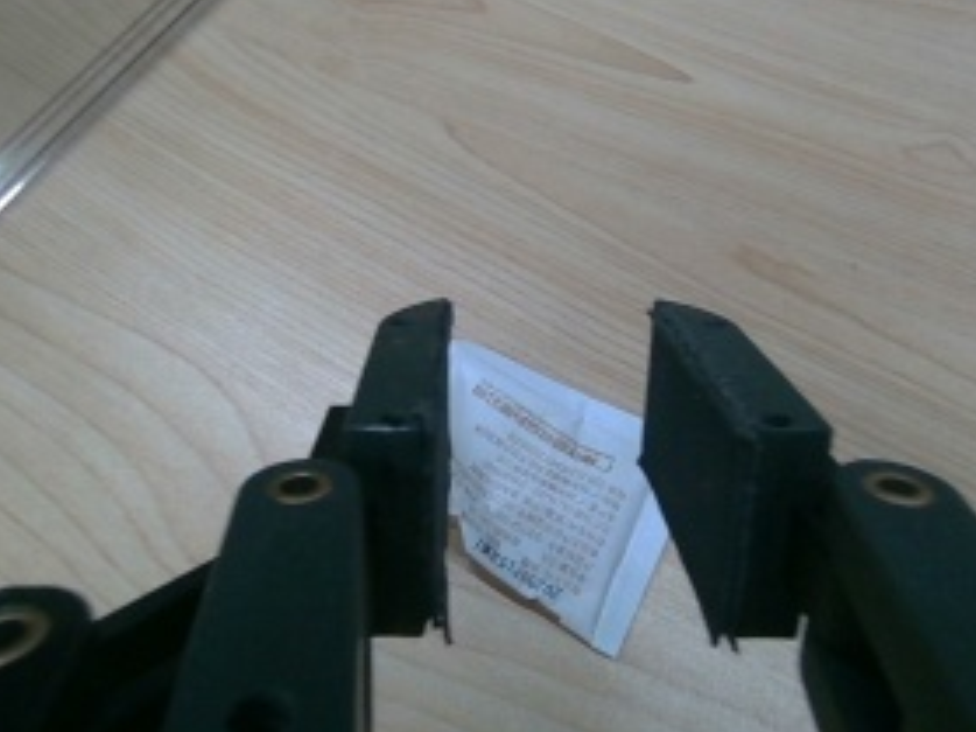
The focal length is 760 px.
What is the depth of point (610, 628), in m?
0.15
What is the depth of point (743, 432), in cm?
7.4
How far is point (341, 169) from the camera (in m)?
0.22
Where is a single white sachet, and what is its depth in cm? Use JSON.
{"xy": [550, 513], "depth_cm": 16.7}
